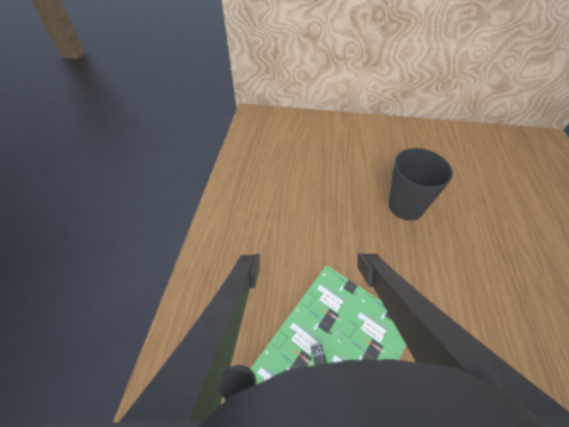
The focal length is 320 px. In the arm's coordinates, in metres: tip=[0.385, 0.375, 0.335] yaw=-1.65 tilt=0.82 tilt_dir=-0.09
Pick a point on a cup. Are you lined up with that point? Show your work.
Cup: at (421, 172)
Going straight down, the gripper lands at: (296, 380)
Offset right in the image: about 0.206 m
Offset up in the image: about 0.277 m
Image right, in the arm's axes = (cos(yaw), sin(yaw)) = (cos(-1.65), sin(-1.65)) = (-0.079, -0.997)
Image up, in the arm's axes = (-sin(yaw), cos(yaw)) = (0.997, -0.079)
Move = offset right * image right + offset up * image up = 0.206 * (-0.079, -0.997) + 0.277 * (0.997, -0.079) = (0.260, -0.227) m
Goal = tip + move = (0.385, 0.375) + (0.260, -0.227) = (0.645, 0.148) m
Length of the move = sqrt(0.260^2 + (-0.227)^2) = 0.345 m
Lined up (within 0.02 m)? 0.345 >= 0.02, so no
